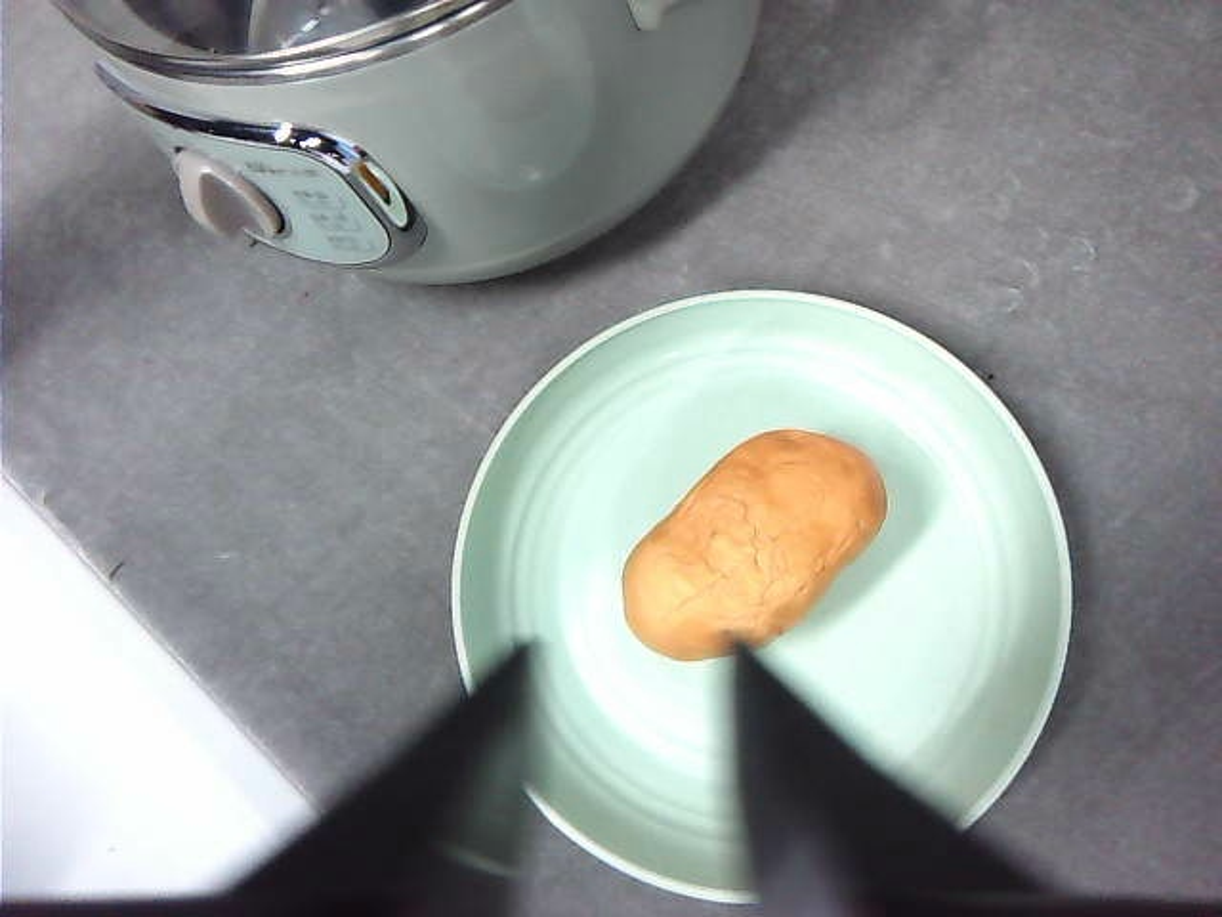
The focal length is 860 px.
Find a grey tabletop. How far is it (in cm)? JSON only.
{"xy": [289, 440], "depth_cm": 36.6}
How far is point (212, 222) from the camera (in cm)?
29.7
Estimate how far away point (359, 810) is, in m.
0.07
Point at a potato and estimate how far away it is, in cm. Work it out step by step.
Location: (758, 541)
Edges: (651, 648), (854, 446)
Apparent span = √((854 - 651)² + (648 - 446)²) = 286 px
Physical span ≈ 8.8 cm
Depth = focal length · physical span / apparent span = 860 · 8.8 / 286 = 26.5 cm
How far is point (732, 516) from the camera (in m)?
0.26
